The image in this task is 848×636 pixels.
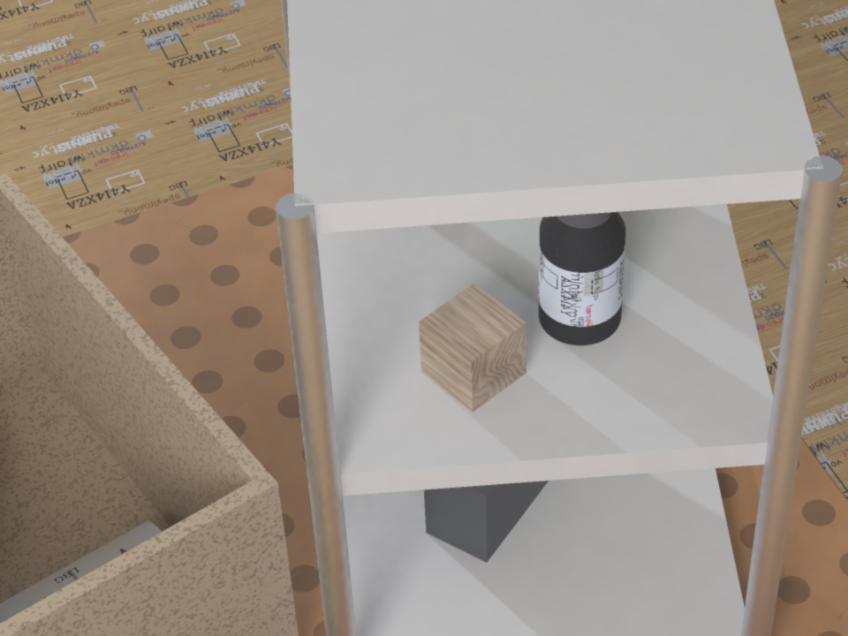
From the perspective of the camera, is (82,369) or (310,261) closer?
(310,261)

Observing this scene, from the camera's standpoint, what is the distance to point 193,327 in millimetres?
1405

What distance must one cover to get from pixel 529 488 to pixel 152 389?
0.238m

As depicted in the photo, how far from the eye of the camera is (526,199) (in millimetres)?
921

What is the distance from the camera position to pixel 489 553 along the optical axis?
124.0 cm

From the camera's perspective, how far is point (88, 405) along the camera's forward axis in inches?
51.86

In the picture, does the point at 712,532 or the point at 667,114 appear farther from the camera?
the point at 712,532

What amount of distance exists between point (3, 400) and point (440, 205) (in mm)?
533

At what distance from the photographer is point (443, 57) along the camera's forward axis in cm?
98.0

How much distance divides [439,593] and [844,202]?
1.439 m

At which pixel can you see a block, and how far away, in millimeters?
(473, 347), 1055 millimeters

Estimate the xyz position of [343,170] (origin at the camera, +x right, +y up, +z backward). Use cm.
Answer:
(-3.6, 6.5, -93.0)

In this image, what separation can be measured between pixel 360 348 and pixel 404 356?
2.4cm

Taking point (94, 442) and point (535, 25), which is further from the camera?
point (94, 442)

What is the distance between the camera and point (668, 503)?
1268 mm

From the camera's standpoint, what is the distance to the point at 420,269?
1148mm

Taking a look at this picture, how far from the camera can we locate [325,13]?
1006 millimetres

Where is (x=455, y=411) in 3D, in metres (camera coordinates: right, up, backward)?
(0.016, -0.048, -1.078)
